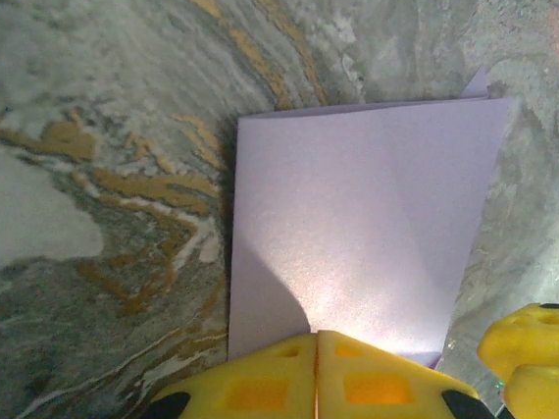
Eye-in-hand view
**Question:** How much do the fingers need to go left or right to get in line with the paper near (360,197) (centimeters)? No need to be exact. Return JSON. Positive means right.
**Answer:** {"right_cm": 1}

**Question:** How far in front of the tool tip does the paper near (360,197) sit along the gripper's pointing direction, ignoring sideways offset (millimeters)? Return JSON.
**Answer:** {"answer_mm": 8}

